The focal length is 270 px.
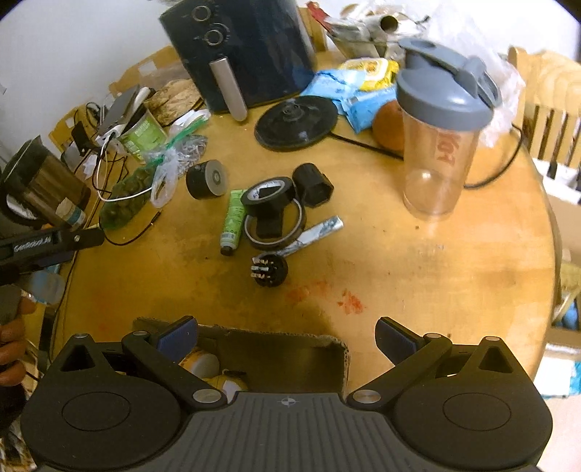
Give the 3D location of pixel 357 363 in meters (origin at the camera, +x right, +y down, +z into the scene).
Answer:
(0.072, 0.115, 0.260)

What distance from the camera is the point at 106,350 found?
0.072m

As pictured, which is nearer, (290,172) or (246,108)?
(290,172)

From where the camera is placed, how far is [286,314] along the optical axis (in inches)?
12.08

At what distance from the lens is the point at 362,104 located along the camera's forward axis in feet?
1.265

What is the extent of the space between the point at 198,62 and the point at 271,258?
16.49 inches

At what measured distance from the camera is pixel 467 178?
311mm

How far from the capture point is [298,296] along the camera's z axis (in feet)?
1.027

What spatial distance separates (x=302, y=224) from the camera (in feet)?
1.106

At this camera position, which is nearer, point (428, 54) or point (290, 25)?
point (428, 54)

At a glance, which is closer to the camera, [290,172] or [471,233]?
[471,233]

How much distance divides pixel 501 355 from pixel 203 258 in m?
0.368

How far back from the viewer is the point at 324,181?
1.081ft

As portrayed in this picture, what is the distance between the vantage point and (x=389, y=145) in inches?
13.88

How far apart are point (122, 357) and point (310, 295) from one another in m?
0.251

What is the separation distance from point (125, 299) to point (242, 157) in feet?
1.041

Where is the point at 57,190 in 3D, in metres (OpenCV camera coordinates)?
(-0.602, -0.163, 0.507)

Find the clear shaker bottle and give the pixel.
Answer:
(441, 145)
